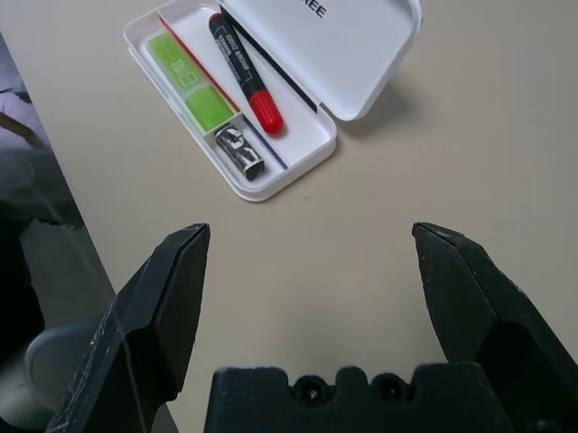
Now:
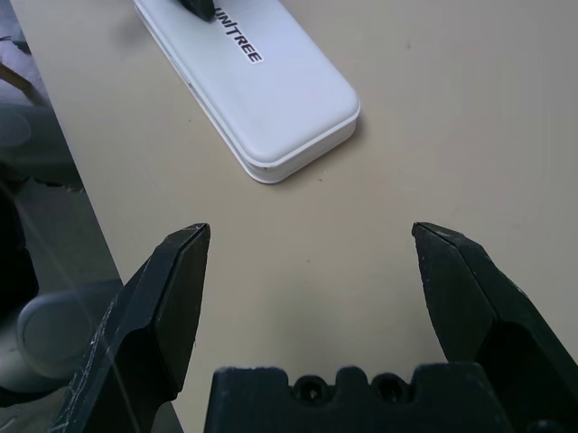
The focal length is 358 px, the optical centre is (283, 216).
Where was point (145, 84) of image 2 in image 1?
[138, 119]
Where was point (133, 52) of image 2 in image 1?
[125, 91]
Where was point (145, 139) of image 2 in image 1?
[140, 169]
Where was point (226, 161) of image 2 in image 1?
[216, 185]
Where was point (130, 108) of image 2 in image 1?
[124, 142]
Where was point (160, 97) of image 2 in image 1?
[152, 130]
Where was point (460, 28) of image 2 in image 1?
[426, 46]
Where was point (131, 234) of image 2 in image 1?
[130, 259]
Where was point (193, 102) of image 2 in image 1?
[183, 132]
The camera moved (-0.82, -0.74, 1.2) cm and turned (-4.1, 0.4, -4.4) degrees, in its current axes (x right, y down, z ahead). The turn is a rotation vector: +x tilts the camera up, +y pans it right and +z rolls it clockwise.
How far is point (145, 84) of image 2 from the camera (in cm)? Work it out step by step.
Match in image 1: (138, 119)
Lens distortion: small
Without the rotation = (138, 119) rotated by (4.1, -0.4, 4.4) degrees = (141, 79)
Shift in y = 79 - 84 = -5 px, too small to triangulate
Estimated depth ≈ 26.2 cm
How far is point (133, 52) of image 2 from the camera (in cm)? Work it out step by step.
Match in image 1: (125, 91)
Lens distortion: small
Without the rotation = (125, 91) rotated by (4.1, -0.4, 4.4) degrees = (129, 49)
Shift in x = 129 - 133 = -4 px, too small to triangulate
Estimated depth ≈ 26.9 cm
